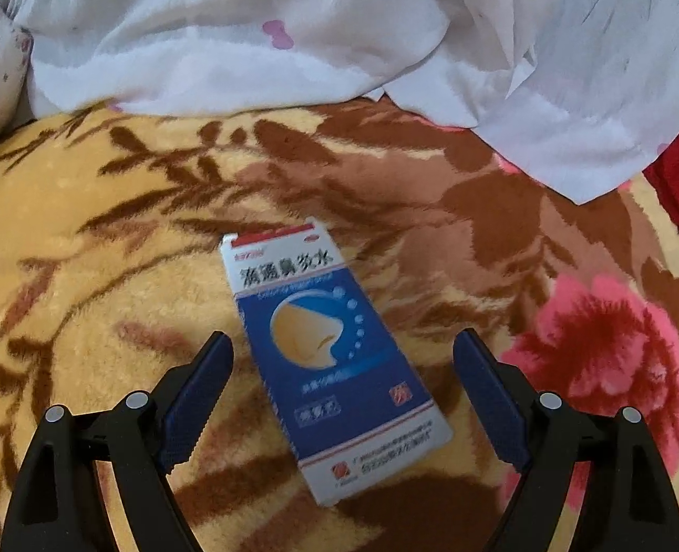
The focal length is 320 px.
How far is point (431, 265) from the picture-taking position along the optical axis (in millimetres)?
178

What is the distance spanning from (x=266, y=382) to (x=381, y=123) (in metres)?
0.226

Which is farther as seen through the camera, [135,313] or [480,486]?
[135,313]

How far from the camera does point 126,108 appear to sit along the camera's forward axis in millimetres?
245

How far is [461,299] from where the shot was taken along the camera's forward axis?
0.165 metres

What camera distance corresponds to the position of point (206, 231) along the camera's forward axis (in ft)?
0.587

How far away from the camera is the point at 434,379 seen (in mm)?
138

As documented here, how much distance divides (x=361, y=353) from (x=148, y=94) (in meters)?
0.313

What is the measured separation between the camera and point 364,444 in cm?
9.2

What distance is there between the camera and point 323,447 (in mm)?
91

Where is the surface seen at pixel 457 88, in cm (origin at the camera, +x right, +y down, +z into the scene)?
(10.6, -16.6, 24.0)

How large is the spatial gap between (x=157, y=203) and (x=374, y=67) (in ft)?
0.697

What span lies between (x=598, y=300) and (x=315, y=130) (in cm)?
24.6

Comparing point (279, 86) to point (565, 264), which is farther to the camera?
point (279, 86)

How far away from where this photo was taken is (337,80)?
250mm

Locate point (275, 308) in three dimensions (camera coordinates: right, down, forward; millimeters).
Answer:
(-24, 13, 120)

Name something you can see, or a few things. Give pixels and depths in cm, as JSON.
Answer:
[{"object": "flowered blanket", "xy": [79, 278], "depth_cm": 14.9}]
